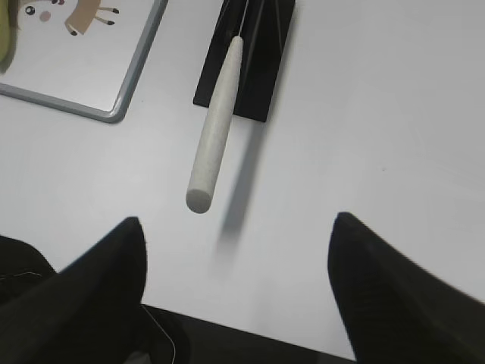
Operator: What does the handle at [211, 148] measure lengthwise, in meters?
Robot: 0.130 m
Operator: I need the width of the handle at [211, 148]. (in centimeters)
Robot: 1.7 cm
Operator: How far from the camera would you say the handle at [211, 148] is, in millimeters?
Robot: 252 mm
